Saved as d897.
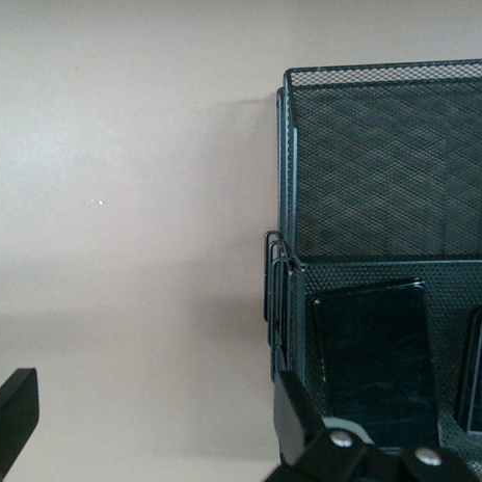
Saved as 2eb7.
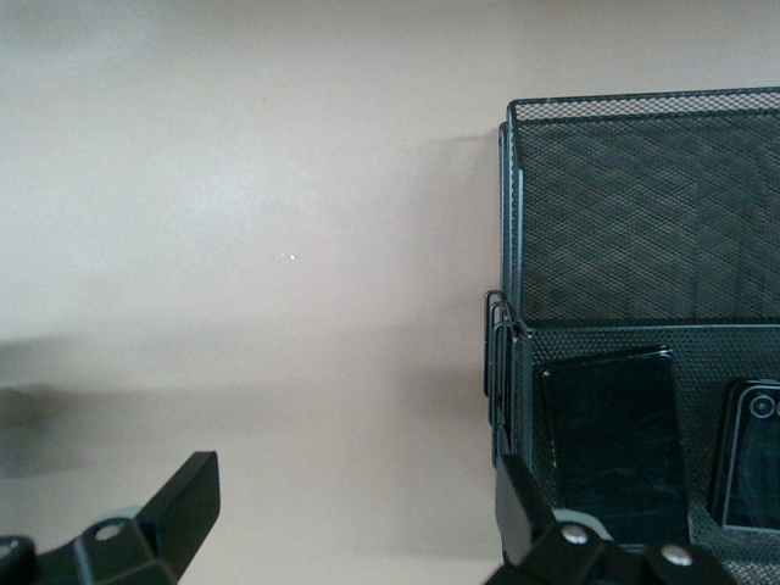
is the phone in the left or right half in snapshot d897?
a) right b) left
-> a
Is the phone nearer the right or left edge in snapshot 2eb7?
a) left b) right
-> b
